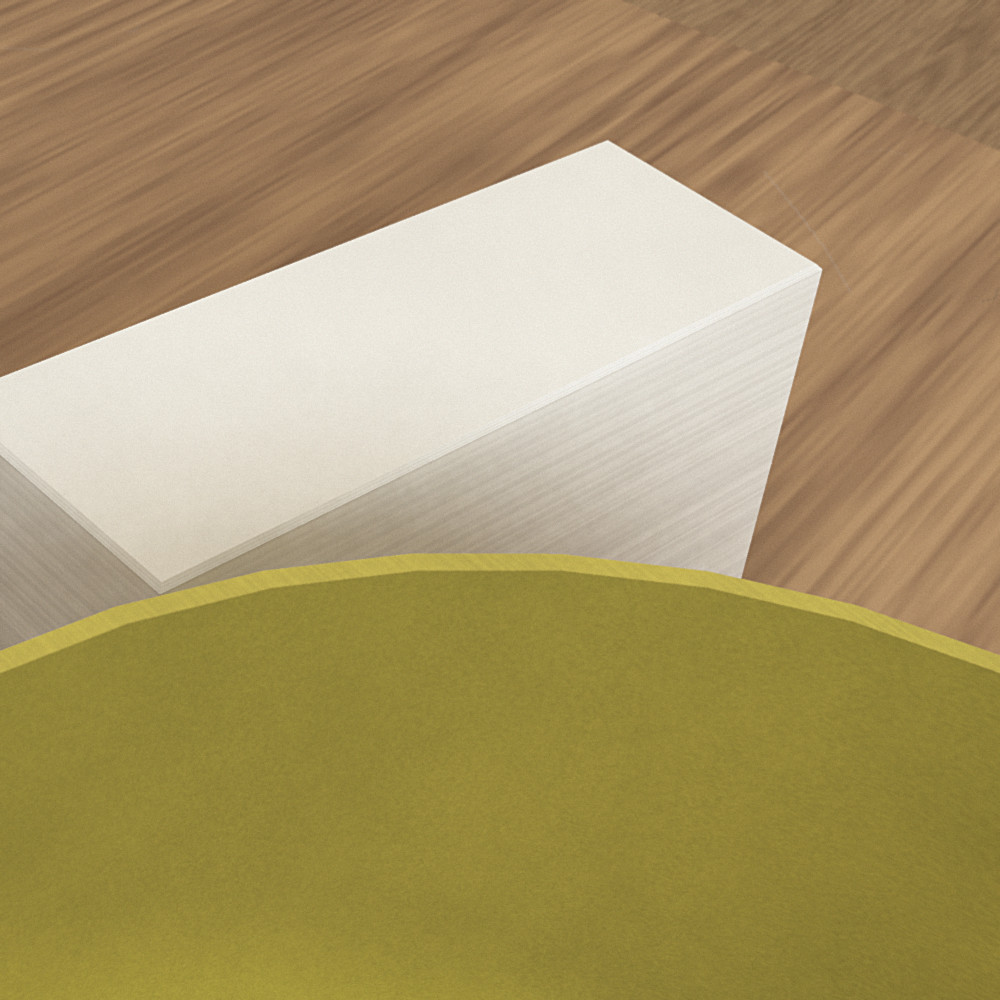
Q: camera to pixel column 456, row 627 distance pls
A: 24.4 cm
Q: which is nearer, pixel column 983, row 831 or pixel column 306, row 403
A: pixel column 983, row 831
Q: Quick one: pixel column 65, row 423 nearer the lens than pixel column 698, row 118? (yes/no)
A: yes
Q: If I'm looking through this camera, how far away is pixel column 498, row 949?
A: 28.0 cm
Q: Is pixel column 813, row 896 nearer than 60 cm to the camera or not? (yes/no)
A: yes
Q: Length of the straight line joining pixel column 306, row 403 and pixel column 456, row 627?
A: 8.6 cm
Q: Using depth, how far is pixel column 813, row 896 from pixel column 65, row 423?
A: 12.9 cm
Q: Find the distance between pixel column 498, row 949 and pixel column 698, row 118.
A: 34.5 cm
